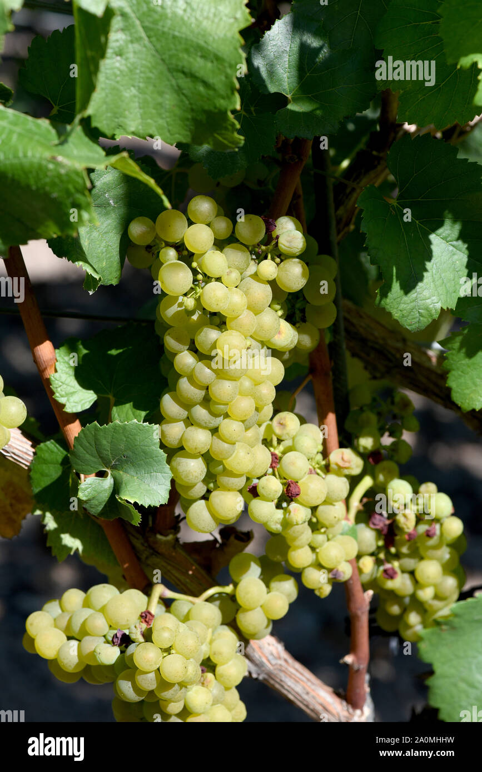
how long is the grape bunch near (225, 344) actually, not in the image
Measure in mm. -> 140 millimetres
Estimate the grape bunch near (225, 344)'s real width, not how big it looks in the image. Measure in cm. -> 6.7 centimetres
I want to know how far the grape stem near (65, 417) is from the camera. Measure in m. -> 0.433 metres
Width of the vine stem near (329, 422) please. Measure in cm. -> 1.0 centimetres
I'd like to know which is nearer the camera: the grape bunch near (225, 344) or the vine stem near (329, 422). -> the grape bunch
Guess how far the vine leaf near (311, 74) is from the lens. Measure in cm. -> 41.1 centimetres
